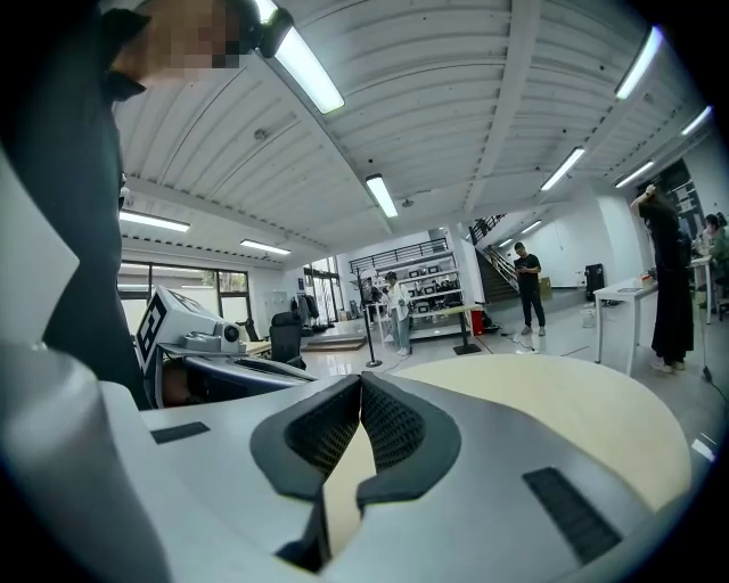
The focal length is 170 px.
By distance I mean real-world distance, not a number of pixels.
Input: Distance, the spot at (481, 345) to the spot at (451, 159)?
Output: about 9.9 feet
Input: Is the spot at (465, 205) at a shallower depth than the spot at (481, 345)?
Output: nope
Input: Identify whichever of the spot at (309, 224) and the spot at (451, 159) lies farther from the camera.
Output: the spot at (309, 224)
